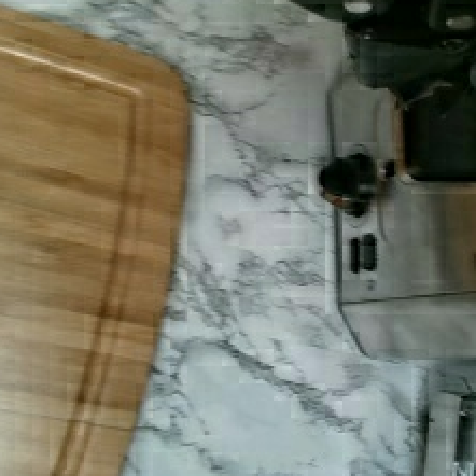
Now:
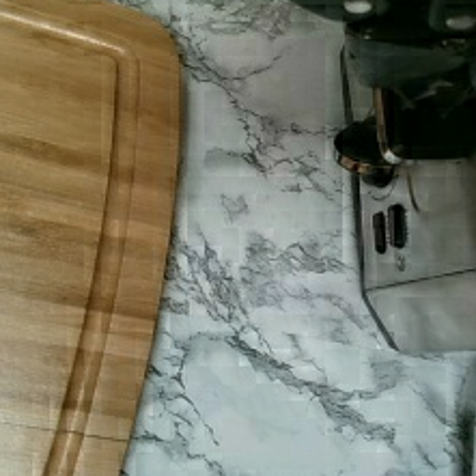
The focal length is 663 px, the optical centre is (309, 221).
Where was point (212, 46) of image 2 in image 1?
[214, 84]
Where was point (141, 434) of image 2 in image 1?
[142, 424]
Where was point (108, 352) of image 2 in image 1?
[117, 354]
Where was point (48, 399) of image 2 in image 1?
[65, 394]
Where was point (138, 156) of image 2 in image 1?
[148, 184]
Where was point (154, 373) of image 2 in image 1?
[154, 372]
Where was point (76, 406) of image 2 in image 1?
[88, 400]
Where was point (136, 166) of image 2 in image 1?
[146, 194]
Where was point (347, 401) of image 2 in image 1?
[322, 398]
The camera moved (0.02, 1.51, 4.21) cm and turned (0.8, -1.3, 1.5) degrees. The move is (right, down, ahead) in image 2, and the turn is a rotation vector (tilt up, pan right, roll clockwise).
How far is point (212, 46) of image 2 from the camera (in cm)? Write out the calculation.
Same point in image 1: (214, 84)
Lens distortion: small
Without the rotation = (214, 84) rotated by (-0.8, 1.3, -1.5) degrees = (226, 96)
Disparity in y = 96 − 46 = 50 px
Pixels from centre = 96 − 221 = -125 px
Depth = (focal length × move down − pixels from centre × move ahead) ÷ disparity = (663 × 1.51 − (-125) × 4.21) ÷ 50 = (1001.13 − (-526.25)) ÷ 50 = 1527.38 ÷ 50 = 30.5 cm
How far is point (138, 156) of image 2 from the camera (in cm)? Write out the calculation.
Same point in image 1: (148, 184)
Lens distortion: small
Without the rotation = (148, 184) rotated by (-0.8, 1.3, -1.5) degrees = (163, 197)
Disparity in y = 197 − 156 = 41 px
Pixels from centre = 197 − 221 = -24 px
Depth = (focal length × move down − pixels from centre × move ahead) ÷ disparity = (663 × 1.51 − (-24) × 4.21) ÷ 41 = (1001.13 − (-101.04)) ÷ 41 = 1102.17 ÷ 41 = 26.9 cm
